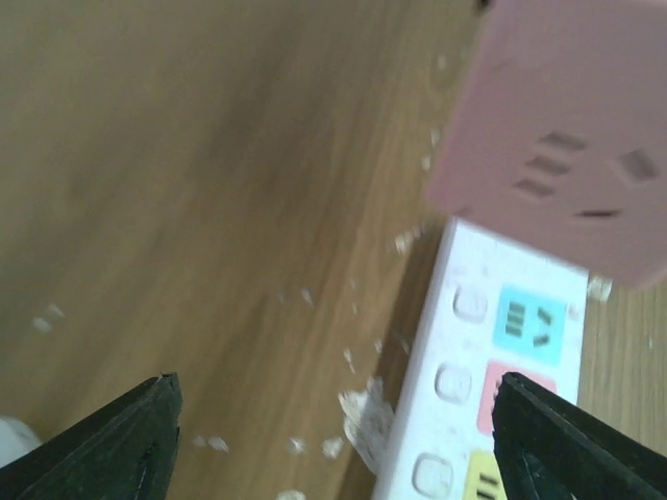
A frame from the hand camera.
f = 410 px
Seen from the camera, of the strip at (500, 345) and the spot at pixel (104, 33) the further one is the spot at pixel (104, 33).
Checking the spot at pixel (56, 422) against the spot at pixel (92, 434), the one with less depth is the spot at pixel (92, 434).
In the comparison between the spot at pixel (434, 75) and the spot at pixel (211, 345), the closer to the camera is the spot at pixel (211, 345).
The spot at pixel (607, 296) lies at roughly 25cm from the camera.
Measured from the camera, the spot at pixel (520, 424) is 8cm away.
